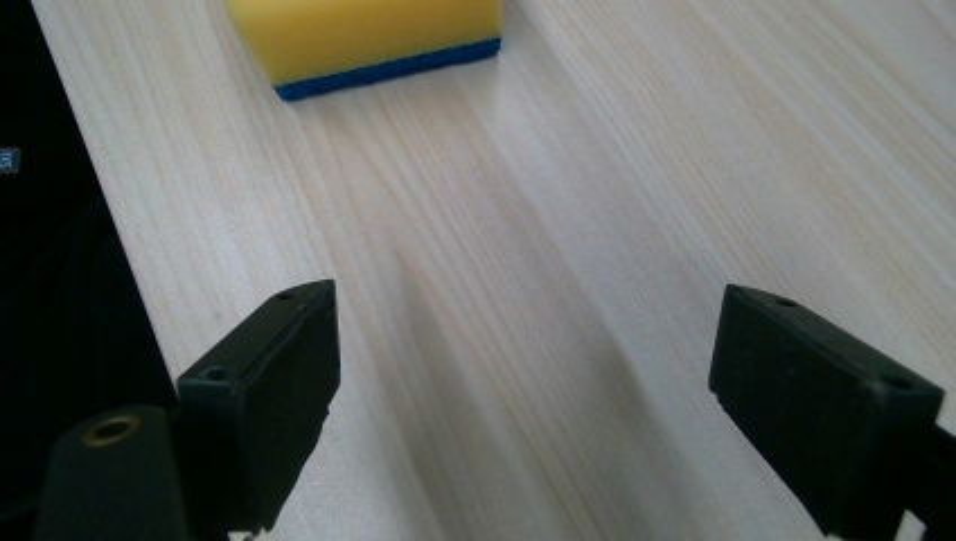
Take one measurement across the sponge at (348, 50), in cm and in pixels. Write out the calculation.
Real size ≈ 6.9 cm
Edge pixels: (251, 50), (497, 50)
Size in pixels = 497 − 251 = 246 px
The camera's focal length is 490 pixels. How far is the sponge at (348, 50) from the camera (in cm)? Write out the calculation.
Depth = focal length × real size / size in pixels = 490 × 6.9 / 246 = 13.7 cm
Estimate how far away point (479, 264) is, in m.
0.135
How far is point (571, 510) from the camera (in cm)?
11.9
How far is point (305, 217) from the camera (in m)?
0.140
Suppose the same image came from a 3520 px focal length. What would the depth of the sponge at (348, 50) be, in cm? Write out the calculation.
Depth = focal length × real size / size in pixels = 3520 × 6.9 / 246 = 98.7 cm
